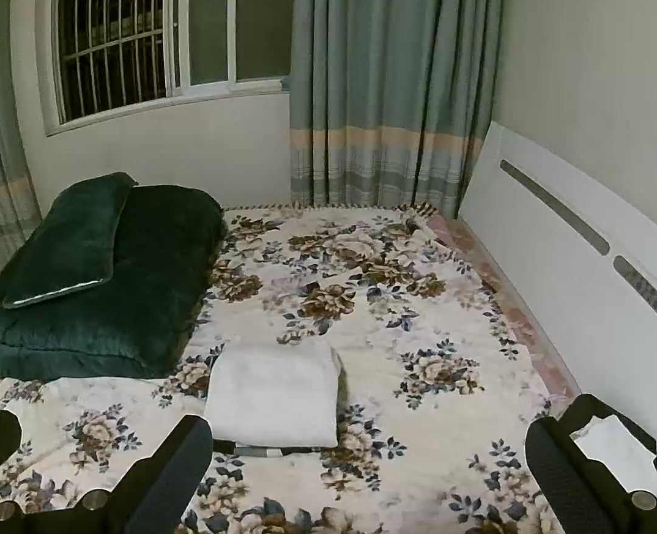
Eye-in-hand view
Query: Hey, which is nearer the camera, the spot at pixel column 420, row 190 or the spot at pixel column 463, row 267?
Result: spot at pixel column 463, row 267
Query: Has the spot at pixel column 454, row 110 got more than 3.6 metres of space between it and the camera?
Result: No
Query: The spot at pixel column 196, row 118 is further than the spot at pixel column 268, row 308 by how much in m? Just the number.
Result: 0.66
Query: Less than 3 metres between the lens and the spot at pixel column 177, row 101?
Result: Yes
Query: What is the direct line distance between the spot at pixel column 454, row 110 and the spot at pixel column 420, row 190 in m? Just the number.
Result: 0.48
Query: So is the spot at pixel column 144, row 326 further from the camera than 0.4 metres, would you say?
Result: Yes
